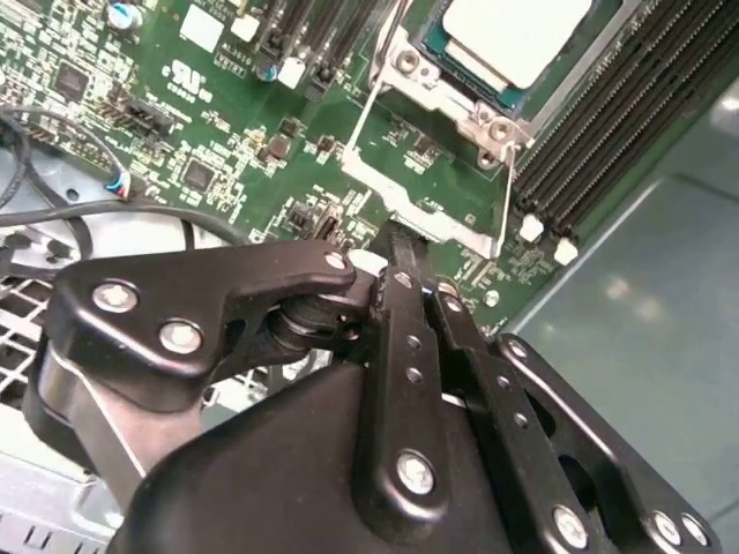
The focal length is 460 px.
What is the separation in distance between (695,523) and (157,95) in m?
0.216

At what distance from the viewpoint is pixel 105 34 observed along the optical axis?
0.576 feet

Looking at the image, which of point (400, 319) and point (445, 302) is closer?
point (400, 319)

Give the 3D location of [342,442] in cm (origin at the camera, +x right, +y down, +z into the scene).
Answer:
(-0.4, 2.6, 6.9)

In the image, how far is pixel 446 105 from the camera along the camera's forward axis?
0.181 m

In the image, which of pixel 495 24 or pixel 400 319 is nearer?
pixel 400 319

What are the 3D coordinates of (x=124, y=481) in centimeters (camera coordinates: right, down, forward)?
(-3.3, 2.8, 6.1)

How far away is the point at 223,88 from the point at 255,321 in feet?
0.417

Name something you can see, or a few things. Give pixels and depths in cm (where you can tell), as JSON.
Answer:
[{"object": "socket", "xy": [460, 224]}, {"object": "motherboard", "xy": [209, 128], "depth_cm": 19.2}, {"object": "thin wire lever", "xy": [367, 104]}]

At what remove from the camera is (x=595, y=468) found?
0.095 m

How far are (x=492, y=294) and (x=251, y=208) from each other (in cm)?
12.4

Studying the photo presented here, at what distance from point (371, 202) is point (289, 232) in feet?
0.135

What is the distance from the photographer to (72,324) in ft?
0.210

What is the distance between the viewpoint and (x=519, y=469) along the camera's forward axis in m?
0.072

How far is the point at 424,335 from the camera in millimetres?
97

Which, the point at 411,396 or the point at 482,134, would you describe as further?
the point at 482,134

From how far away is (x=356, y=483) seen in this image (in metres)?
0.062

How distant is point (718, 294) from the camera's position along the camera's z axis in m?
0.148
